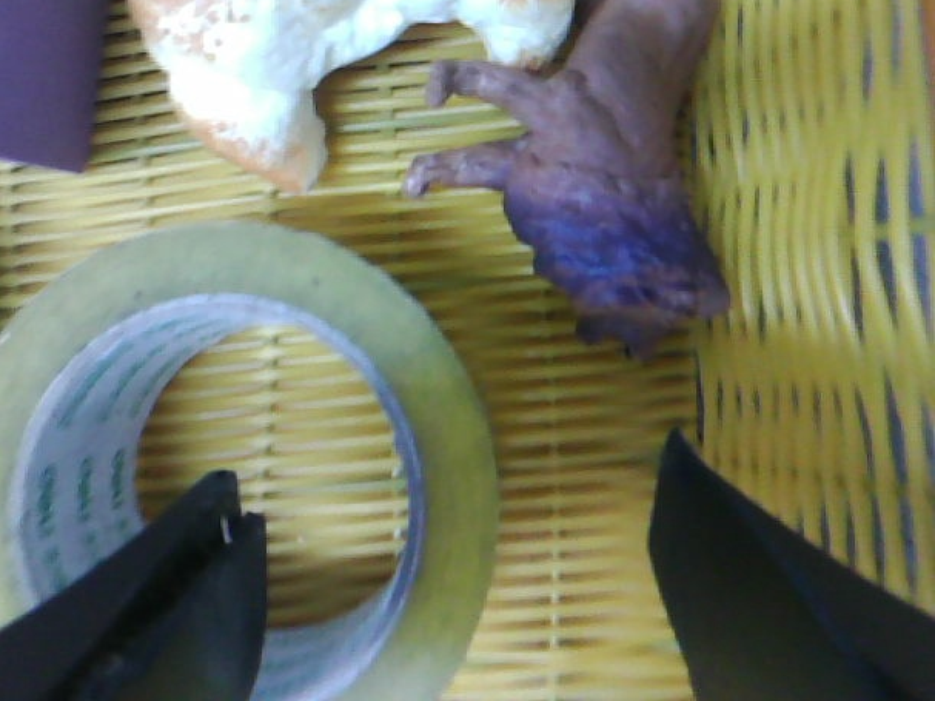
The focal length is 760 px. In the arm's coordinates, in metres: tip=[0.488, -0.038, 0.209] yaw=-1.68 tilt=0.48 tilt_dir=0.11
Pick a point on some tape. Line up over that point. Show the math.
Tape: at (60, 396)
Going straight down, the gripper lands at: (472, 496)
Error right in the picture: about -0.082 m
Error up in the picture: about 0.020 m
Picture right, in the arm's axes = (cos(yaw), sin(yaw)) = (cos(-1.68), sin(-1.68)) = (-0.109, -0.994)
Picture up, in the arm's axes = (-sin(yaw), cos(yaw)) = (0.994, -0.109)
Move = error right * picture right + error up * picture up = -0.082 * (-0.109, -0.994) + 0.020 * (0.994, -0.109) = (0.029, 0.079) m
Goal = tip + move = (0.488, -0.038) + (0.029, 0.079) = (0.517, 0.041) m
Length of the move = sqrt(0.029^2 + 0.079^2) = 0.084 m
Lined up before moving (within 0.02 m)? 0.084 >= 0.02, so no
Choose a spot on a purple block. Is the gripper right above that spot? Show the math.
Purple block: at (26, 19)
Going straight down, the gripper lands at: (472, 496)
Error right in the picture: about -0.094 m
Error up in the picture: about 0.100 m
Picture right, in the arm's axes = (cos(yaw), sin(yaw)) = (cos(-1.68), sin(-1.68)) = (-0.109, -0.994)
Picture up, in the arm's axes = (-sin(yaw), cos(yaw)) = (0.994, -0.109)
Move = error right * picture right + error up * picture up = -0.094 * (-0.109, -0.994) + 0.100 * (0.994, -0.109) = (0.110, 0.083) m
Goal = tip + move = (0.488, -0.038) + (0.110, 0.083) = (0.598, 0.045) m
Length of the move = sqrt(0.110^2 + 0.083^2) = 0.138 m
Lined up (within 0.02 m)? 0.138 >= 0.02, so no
